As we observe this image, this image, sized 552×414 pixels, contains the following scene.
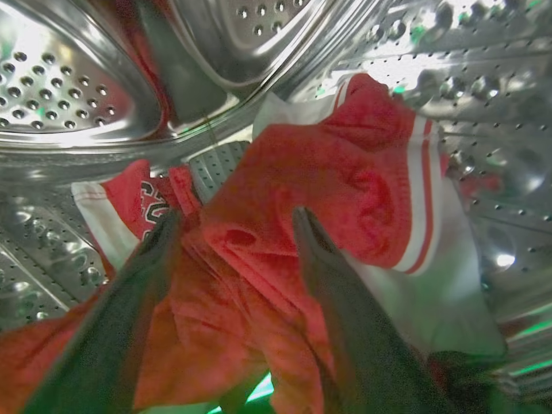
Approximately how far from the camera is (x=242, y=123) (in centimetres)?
28.7

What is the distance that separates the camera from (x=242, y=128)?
11.22 inches

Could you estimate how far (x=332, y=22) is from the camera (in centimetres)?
25.7

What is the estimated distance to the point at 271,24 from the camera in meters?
0.26

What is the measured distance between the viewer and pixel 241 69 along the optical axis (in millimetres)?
277

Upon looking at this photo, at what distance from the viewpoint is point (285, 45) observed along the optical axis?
27.2 cm

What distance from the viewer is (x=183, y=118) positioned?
0.29m

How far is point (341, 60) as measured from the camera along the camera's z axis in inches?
10.58

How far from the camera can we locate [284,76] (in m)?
0.28
